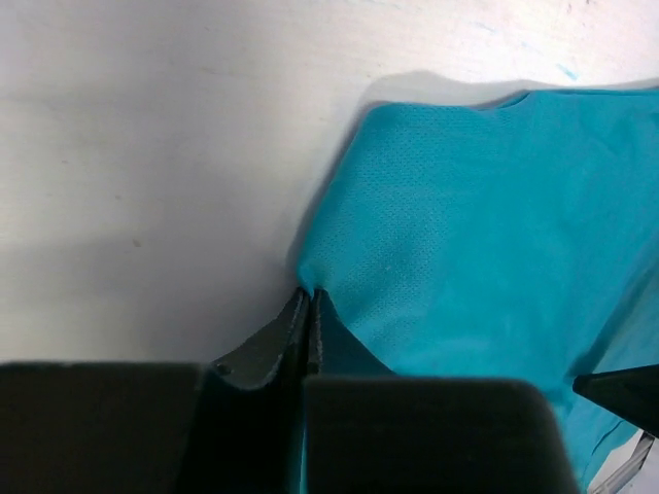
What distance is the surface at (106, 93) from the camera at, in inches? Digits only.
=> 3.8
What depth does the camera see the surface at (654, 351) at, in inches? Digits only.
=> 17.4
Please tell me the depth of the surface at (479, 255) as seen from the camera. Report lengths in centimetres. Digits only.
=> 20.5
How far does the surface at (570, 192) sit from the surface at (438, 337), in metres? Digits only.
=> 0.116
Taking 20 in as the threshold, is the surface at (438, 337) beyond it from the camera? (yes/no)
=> no
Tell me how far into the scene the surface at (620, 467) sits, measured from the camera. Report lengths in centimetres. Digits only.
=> 63.2
